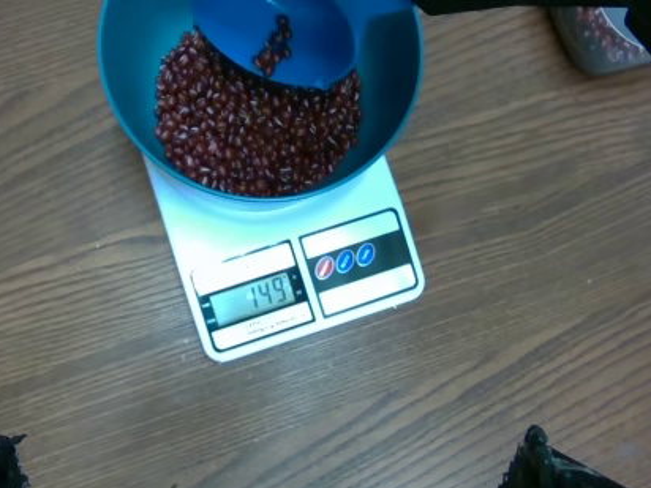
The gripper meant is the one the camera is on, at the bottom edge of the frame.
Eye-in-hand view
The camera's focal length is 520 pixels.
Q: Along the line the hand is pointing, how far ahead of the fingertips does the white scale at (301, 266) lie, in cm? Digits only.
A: 23.7
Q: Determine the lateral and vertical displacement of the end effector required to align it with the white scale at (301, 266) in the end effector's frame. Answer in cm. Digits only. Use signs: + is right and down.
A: 1.8, 6.4
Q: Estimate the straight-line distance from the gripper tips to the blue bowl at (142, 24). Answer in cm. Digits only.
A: 27.8
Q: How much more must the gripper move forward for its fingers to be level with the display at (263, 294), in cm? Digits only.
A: 22.7
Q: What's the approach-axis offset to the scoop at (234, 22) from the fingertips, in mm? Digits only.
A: 262
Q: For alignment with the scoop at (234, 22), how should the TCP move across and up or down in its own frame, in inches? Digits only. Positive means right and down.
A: -0.9, -3.1
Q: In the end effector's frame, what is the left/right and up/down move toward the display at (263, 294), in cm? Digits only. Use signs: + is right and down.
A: -0.6, 8.0
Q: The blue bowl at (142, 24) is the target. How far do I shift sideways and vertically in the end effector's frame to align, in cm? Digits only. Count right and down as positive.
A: -7.4, -7.8
